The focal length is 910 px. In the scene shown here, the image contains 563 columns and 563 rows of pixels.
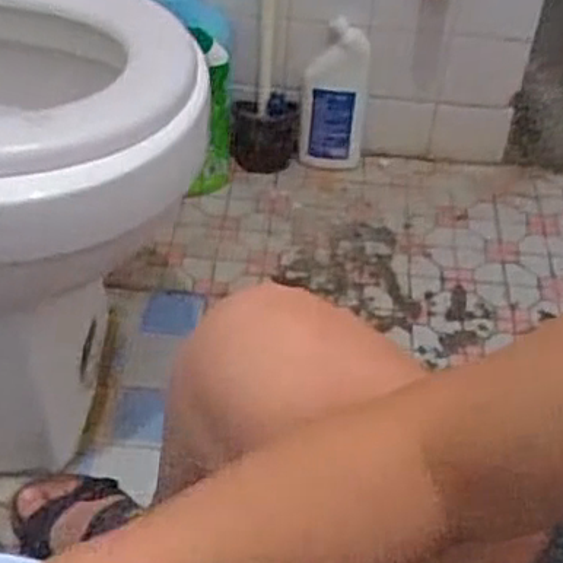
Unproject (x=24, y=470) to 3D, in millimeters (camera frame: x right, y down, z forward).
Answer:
(-259, 189, 936)

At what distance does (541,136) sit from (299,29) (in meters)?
0.45

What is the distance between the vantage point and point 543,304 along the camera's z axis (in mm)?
1157

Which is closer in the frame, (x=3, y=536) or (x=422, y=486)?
(x=422, y=486)

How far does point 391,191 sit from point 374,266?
17.0 cm

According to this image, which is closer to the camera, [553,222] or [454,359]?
[454,359]

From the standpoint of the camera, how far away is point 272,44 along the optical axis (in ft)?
4.03

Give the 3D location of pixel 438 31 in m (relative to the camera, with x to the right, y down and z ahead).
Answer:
(0.213, -0.339, 1.207)

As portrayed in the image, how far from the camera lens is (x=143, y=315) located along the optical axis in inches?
42.49

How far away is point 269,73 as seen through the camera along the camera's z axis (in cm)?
125.7

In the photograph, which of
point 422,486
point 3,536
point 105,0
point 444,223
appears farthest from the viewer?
point 444,223

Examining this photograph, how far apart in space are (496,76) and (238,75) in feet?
1.21

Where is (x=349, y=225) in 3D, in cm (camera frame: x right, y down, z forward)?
(9.3, -7.7, 124.3)

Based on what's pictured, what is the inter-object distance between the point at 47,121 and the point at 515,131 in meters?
0.89

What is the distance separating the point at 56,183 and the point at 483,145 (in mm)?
858

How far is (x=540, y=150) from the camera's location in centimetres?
140.1

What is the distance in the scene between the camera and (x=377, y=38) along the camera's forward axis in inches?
47.73

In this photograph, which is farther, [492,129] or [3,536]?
[492,129]

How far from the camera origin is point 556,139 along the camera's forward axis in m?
1.42

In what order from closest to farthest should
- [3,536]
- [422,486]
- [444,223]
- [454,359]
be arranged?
[422,486]
[3,536]
[454,359]
[444,223]

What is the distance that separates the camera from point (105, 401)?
100.3 centimetres

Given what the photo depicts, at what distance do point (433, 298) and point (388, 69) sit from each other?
33.1 centimetres

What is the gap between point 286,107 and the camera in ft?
4.27
